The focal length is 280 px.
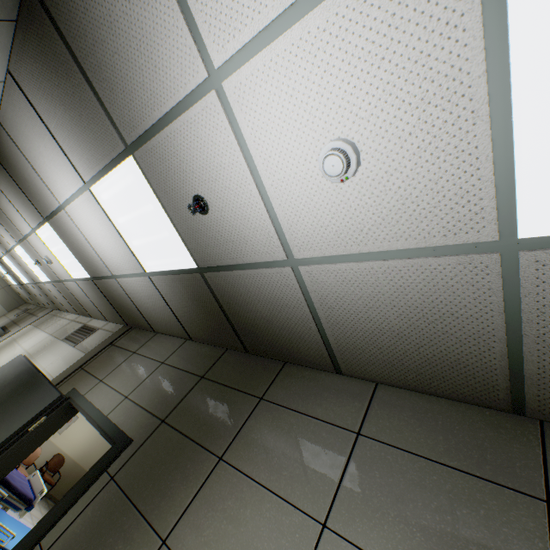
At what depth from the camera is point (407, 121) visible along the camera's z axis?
97 centimetres

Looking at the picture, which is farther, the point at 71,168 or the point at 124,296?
the point at 124,296

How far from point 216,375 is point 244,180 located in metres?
1.91

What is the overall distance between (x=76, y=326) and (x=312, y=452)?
6277 millimetres

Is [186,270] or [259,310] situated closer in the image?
[259,310]

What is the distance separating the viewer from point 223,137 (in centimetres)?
144

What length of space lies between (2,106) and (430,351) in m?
4.19

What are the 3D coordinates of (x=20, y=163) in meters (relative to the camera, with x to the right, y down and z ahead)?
(-2.99, -1.31, 3.23)

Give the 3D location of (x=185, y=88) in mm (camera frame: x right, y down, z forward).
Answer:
(-455, -948, 1395)

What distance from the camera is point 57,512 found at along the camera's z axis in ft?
6.57

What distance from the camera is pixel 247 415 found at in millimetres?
2104

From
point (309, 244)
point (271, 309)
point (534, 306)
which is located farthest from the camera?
point (271, 309)

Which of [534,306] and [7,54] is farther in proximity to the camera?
[7,54]

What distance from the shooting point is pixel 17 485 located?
5.20m

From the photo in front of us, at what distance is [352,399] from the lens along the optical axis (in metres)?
1.87

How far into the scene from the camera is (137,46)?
4.63ft

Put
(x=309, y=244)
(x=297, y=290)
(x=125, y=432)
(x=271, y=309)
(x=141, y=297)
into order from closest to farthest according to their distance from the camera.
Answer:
(x=309, y=244), (x=297, y=290), (x=271, y=309), (x=125, y=432), (x=141, y=297)

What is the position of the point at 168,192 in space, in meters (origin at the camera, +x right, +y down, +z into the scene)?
(-0.76, -0.59, 1.96)

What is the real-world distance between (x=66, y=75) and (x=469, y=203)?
8.28 feet

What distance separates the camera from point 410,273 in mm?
1287

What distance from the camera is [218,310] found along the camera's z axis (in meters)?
2.56

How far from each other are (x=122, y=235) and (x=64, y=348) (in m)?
3.74

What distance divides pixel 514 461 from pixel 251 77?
2.09 meters
